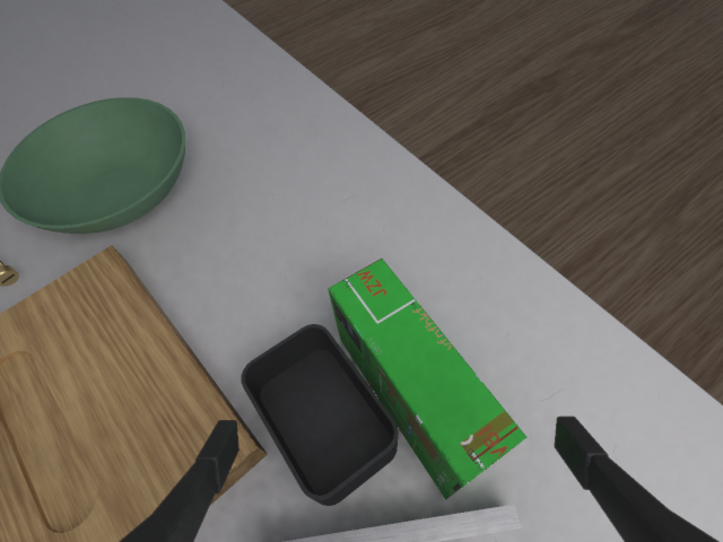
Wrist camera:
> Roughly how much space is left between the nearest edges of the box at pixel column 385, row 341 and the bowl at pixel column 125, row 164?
17.8 cm
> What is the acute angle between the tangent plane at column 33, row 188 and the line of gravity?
37 deg
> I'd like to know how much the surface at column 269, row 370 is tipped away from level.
90 deg
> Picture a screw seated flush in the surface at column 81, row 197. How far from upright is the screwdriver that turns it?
4 deg
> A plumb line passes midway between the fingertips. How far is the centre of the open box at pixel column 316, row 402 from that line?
5.6 cm
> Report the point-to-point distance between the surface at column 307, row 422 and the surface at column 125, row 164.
30.3 cm
